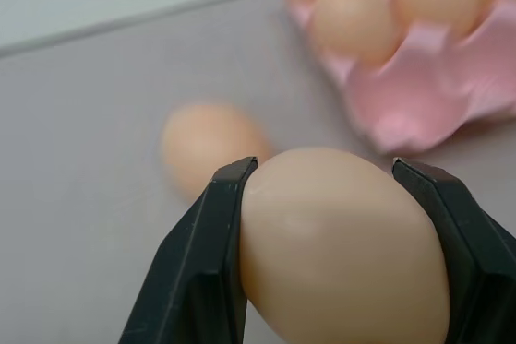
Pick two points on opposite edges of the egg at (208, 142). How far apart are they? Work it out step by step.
Actual span ≈ 3.6 cm
Opposite edges: (166, 166), (249, 119)
Span in the image = √((249 - 166)² + (166 - 119)²) = 95 px
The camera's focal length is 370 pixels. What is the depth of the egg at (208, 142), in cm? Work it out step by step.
Depth = focal length × actual span / span in the image = 370 × 3.6 / 95 = 14.0 cm
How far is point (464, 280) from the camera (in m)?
0.06
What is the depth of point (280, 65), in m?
0.20
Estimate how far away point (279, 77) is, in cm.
19.5
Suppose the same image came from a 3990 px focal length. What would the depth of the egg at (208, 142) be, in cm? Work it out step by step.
Depth = focal length × actual span / span in the image = 3990 × 3.6 / 95 = 151.2 cm
